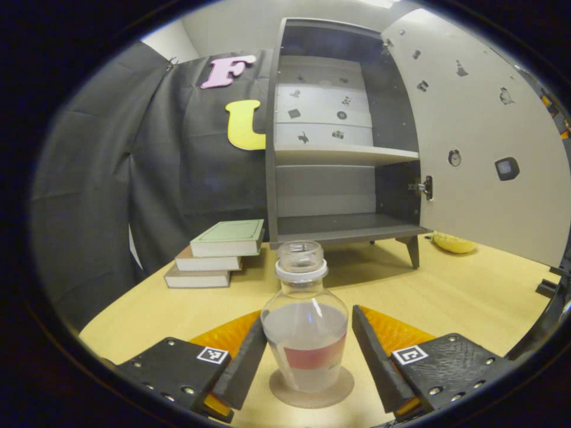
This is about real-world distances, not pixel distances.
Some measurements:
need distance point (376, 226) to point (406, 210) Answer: 11.9 centimetres.
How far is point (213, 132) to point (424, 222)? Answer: 90.3 centimetres.
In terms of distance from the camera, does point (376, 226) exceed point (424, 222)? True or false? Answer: True.
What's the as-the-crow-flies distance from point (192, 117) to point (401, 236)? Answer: 101.8 centimetres.
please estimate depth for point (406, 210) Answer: 45.4 centimetres.
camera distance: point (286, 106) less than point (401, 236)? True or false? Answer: False.
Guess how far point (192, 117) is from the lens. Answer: 74.5 centimetres.
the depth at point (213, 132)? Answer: 76.2 centimetres.
